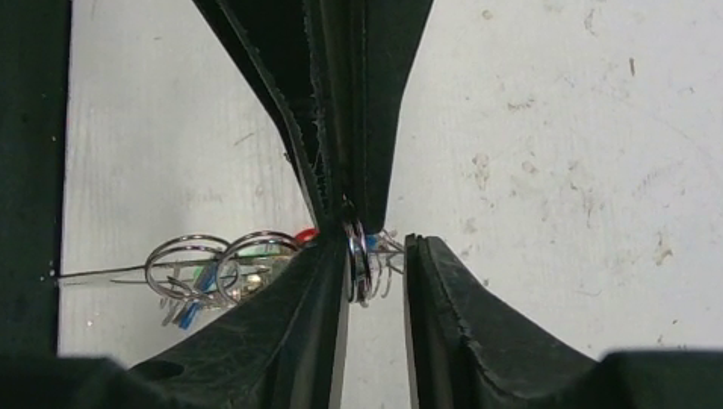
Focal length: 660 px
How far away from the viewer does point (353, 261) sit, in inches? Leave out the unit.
5.9
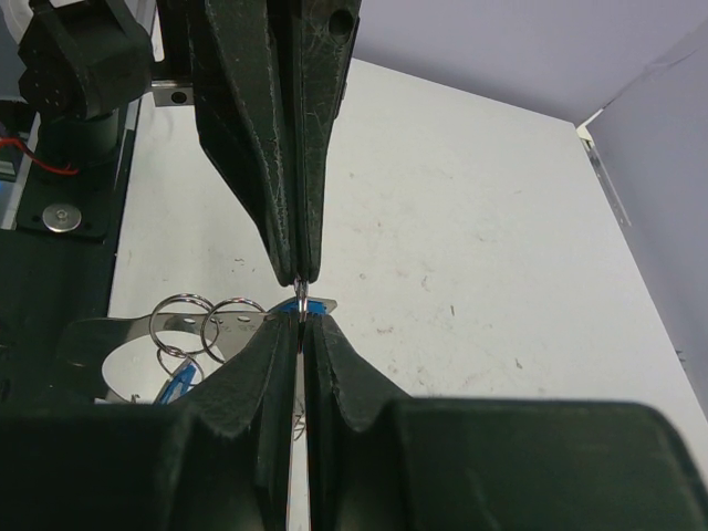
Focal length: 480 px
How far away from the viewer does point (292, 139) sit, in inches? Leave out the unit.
5.8
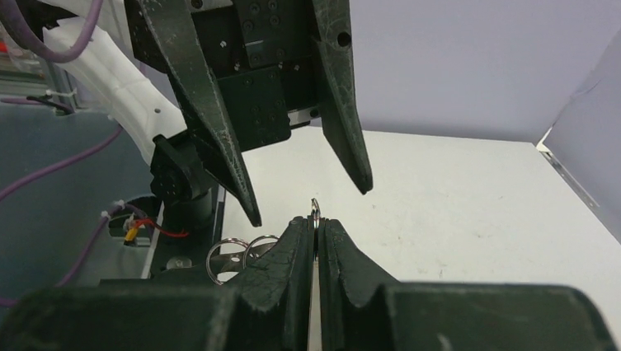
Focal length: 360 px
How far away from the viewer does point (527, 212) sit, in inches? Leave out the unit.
25.6
